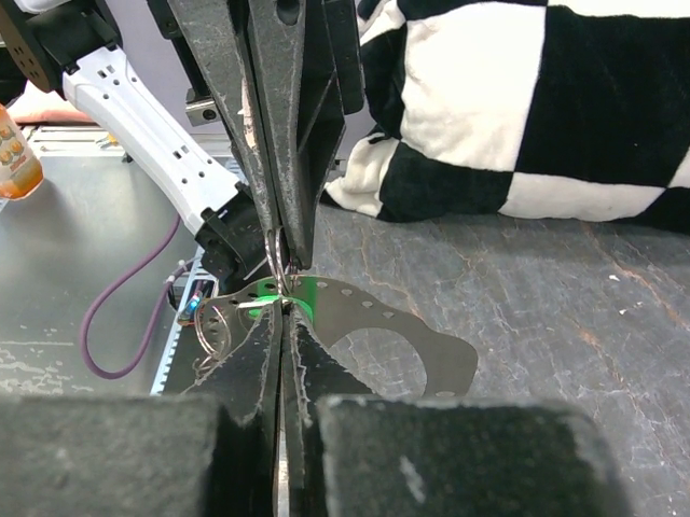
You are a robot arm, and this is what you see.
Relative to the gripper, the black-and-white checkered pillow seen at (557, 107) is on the right.
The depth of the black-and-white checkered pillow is 45 centimeters.
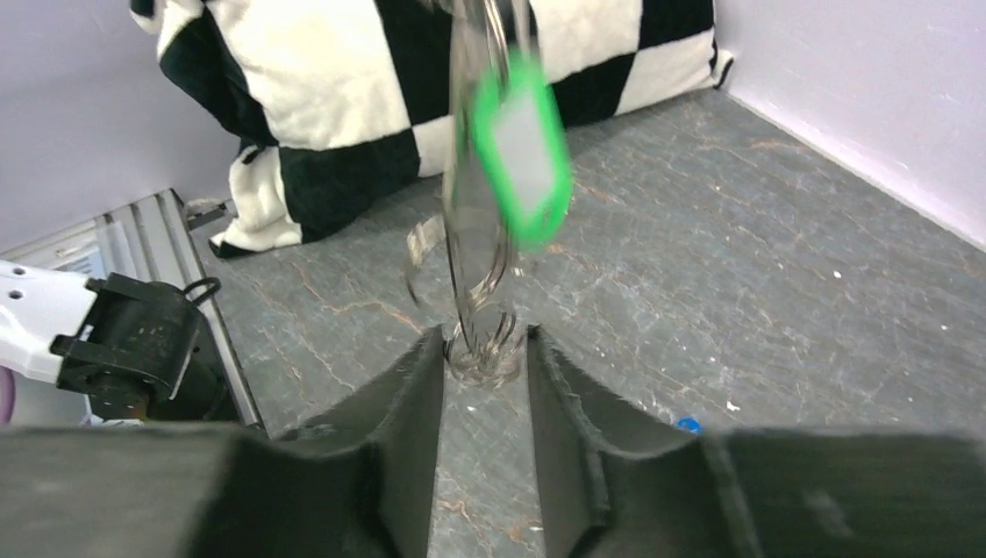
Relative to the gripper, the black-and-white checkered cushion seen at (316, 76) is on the left.
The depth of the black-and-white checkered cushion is 44 centimeters.
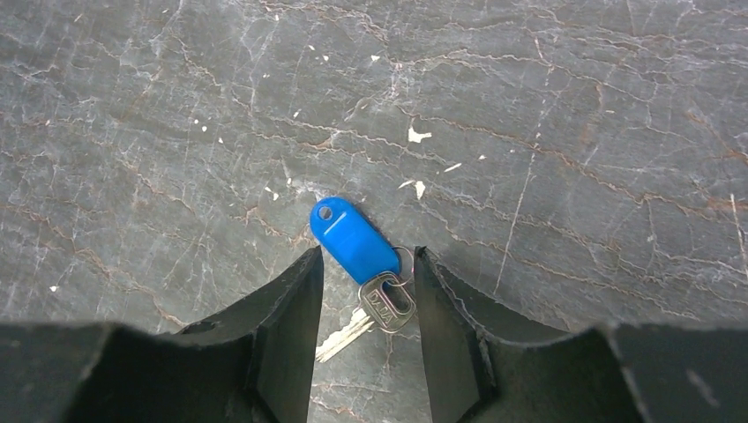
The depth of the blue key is 17 centimeters.
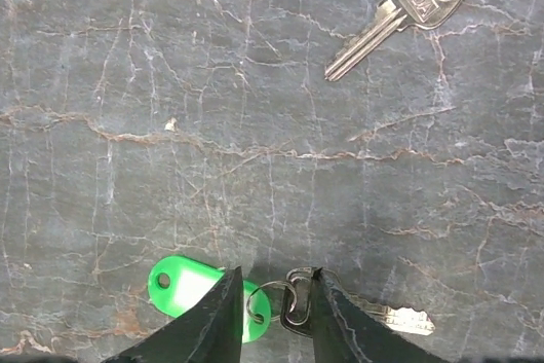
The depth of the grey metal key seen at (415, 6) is 15 centimeters.
